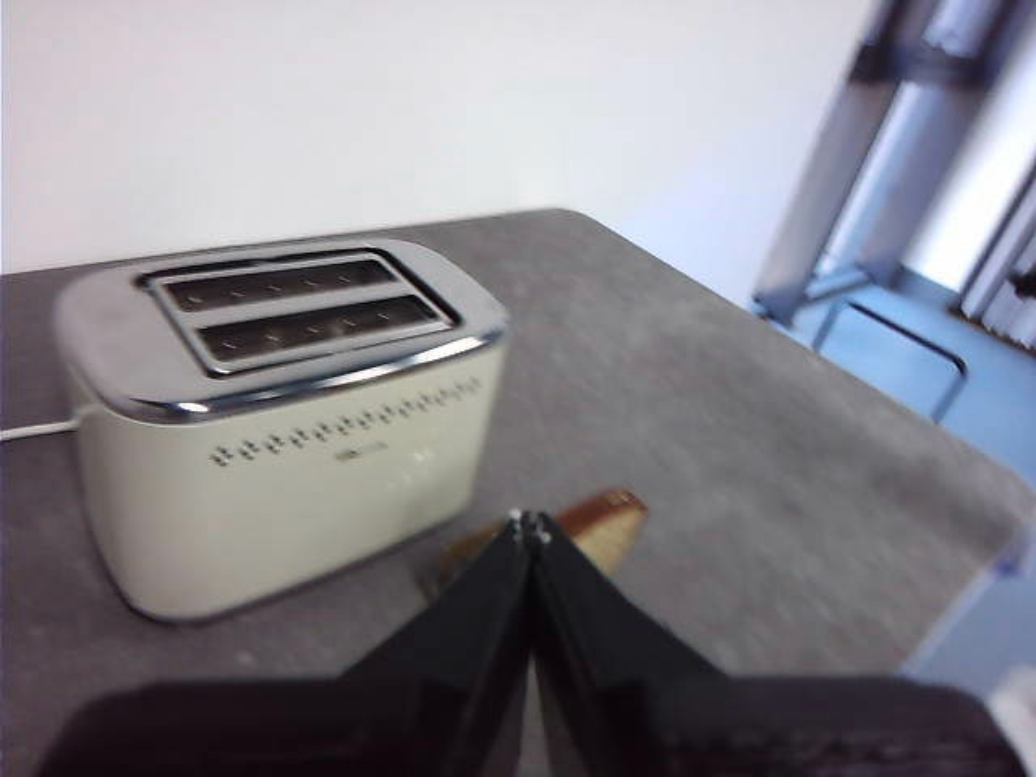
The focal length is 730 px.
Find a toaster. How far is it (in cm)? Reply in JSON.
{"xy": [282, 400], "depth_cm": 37.7}
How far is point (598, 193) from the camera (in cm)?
127.7
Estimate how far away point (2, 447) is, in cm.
53.9
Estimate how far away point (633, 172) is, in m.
1.31
